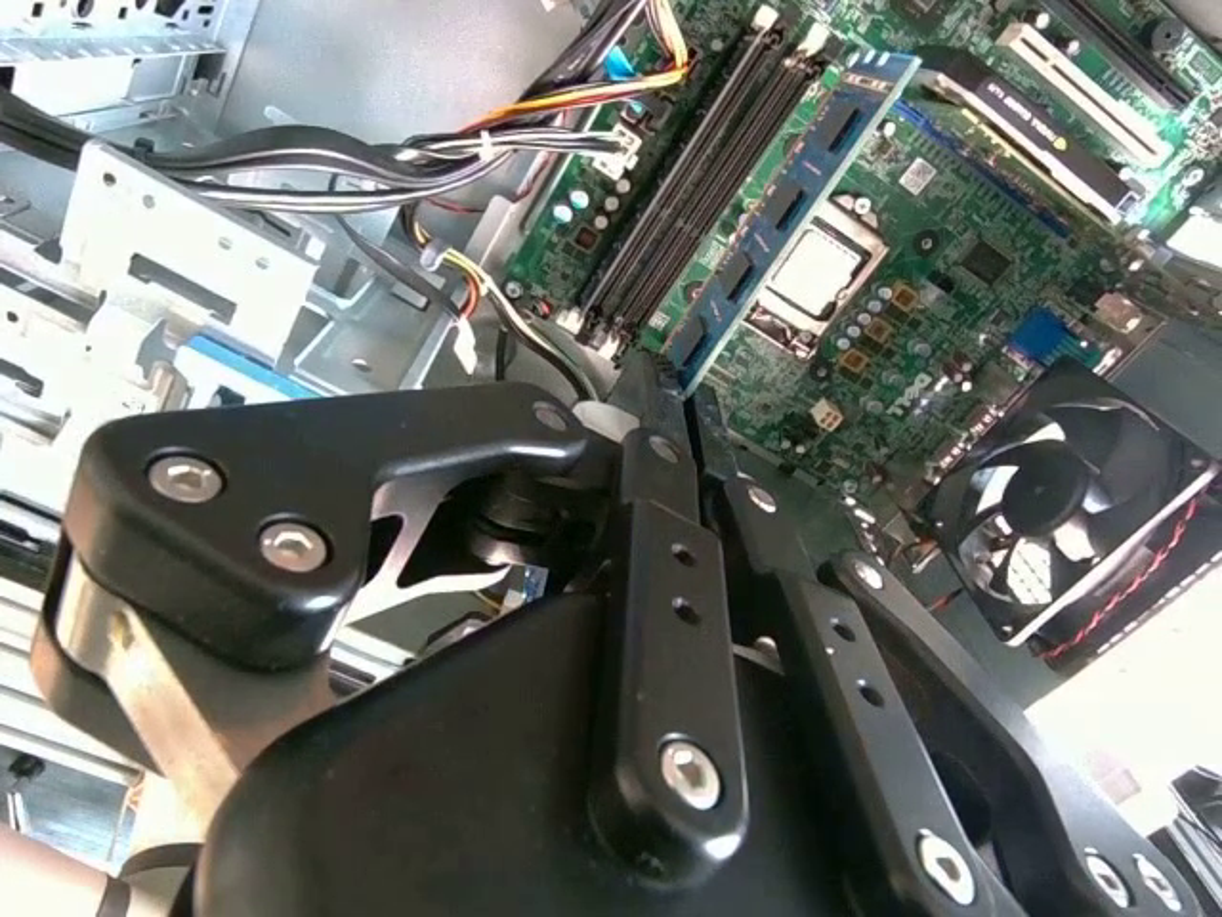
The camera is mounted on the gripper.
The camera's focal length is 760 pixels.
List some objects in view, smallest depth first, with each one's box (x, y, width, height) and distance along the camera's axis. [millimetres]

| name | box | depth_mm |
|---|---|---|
| metal drive bracket | [61, 141, 256, 222] | 191 |
| black cooling fan | [922, 361, 296, 285] | 281 |
| green motherboard | [508, 0, 714, 502] | 341 |

